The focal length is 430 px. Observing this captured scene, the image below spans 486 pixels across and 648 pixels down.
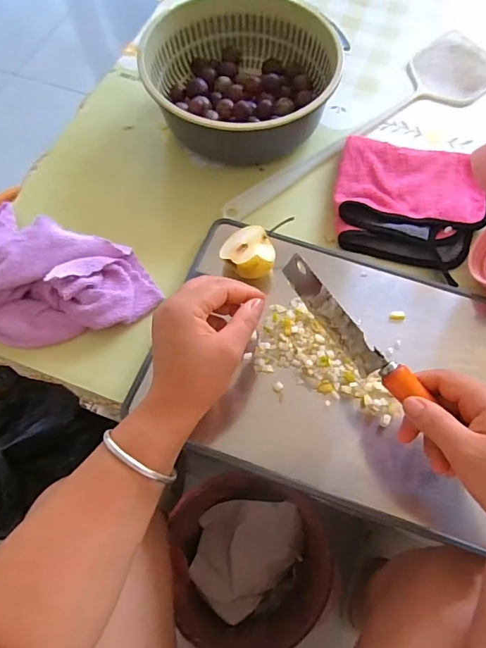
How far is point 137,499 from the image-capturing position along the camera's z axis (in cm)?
32.0

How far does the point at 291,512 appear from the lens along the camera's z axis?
62.3cm

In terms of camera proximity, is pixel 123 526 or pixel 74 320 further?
pixel 74 320

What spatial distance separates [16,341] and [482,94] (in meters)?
0.64

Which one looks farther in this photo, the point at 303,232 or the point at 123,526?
the point at 303,232

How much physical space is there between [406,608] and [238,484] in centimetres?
28.1

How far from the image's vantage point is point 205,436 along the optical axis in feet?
1.34

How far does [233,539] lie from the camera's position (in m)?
0.62

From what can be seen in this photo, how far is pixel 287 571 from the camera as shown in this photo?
601mm

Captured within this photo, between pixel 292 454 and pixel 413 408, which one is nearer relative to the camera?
pixel 413 408

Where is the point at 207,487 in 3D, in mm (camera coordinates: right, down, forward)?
(-49, 231, 588)

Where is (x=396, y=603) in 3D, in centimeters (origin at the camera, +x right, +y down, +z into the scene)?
(14.4, 26.3, 37.4)

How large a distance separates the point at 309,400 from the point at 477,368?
16.8cm

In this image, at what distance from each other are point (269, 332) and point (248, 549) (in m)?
0.38

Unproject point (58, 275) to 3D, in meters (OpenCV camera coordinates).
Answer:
(-0.169, -0.044, 0.410)

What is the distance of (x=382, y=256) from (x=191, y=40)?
1.226ft

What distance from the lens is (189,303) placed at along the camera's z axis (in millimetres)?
324

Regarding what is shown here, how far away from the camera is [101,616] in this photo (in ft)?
1.03

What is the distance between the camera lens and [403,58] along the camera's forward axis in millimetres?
598

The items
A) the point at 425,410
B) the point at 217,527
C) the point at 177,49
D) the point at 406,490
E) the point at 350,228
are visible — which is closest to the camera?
the point at 425,410

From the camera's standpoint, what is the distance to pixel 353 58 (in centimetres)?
60.4

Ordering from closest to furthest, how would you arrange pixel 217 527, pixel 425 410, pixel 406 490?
pixel 425 410 → pixel 406 490 → pixel 217 527

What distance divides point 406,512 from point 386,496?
2.3 centimetres
